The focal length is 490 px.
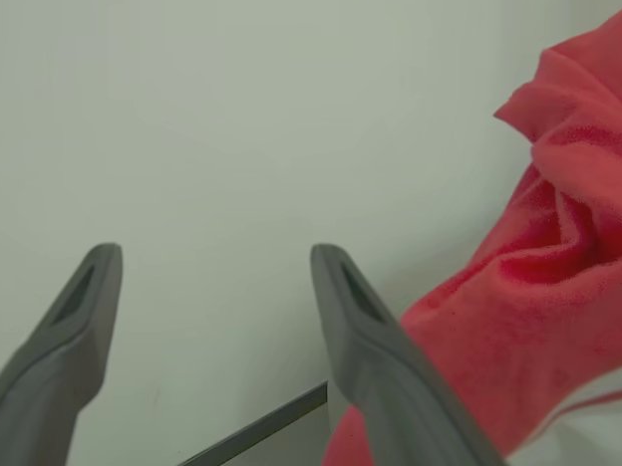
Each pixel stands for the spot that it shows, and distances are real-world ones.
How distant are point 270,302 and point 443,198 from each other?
19.16 inches

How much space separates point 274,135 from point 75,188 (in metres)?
0.333

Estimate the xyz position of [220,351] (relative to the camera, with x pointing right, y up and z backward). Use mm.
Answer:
(-156, -206, -823)

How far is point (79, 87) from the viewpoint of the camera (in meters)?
0.575

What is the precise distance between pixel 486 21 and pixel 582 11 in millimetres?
445

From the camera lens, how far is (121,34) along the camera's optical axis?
59.5 centimetres

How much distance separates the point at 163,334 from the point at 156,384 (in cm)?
8.7

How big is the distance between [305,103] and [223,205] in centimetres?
22.5

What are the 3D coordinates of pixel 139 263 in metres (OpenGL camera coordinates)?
(-0.253, -0.045, -0.683)

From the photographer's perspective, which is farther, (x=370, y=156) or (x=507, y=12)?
(x=507, y=12)

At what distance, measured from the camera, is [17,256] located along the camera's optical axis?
56.7 centimetres

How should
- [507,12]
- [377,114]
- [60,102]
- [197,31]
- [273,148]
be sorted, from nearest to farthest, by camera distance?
[60,102] → [197,31] → [273,148] → [377,114] → [507,12]

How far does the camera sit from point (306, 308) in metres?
0.932

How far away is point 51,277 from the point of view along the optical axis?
601 mm

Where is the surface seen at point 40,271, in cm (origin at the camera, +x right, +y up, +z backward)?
(-35.8, -5.2, -59.1)

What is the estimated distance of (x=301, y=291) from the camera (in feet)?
2.999

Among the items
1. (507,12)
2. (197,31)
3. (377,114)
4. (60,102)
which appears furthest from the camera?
(507,12)

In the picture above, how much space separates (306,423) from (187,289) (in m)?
0.449

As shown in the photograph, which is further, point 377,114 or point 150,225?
point 377,114

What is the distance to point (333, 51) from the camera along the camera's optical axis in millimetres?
830

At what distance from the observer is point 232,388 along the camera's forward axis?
0.859 meters

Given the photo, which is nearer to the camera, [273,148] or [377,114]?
[273,148]

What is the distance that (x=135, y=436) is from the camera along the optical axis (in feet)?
2.446
